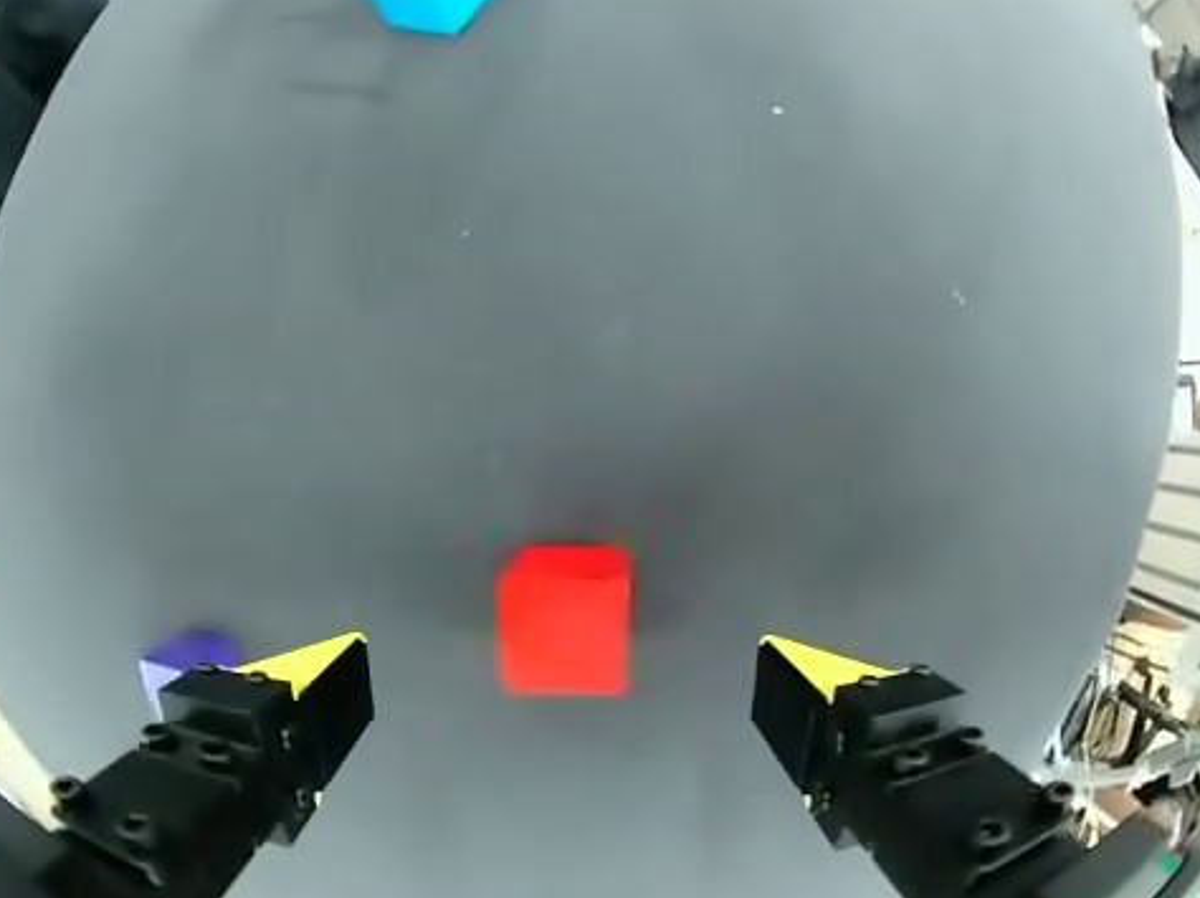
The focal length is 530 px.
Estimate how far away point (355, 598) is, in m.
0.16
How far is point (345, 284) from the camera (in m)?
0.15
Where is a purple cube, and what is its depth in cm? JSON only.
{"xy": [188, 651], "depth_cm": 15.0}
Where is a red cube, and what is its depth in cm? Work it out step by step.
Position in the image: (560, 595)
Endpoints: (497, 622), (626, 622)
Span in the image = 626 − 497 = 129 px
Actual span ≈ 3.0 cm
Depth = focal length × actual span ÷ span in the image = 530 × 3.0 ÷ 129 = 12.3 cm
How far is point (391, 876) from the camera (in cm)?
16.4
